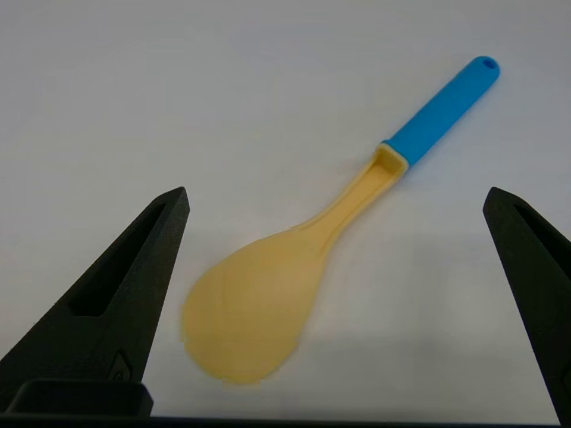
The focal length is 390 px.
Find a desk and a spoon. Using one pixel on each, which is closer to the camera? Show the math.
Desk: at (36, 89), depth ~ 22.6 cm
Spoon: at (298, 261), depth ~ 18.2 cm
Depths: 18.2 < 22.6
Answer: spoon
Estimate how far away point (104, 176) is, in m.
0.204
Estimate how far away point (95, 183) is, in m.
0.203
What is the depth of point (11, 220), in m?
0.196
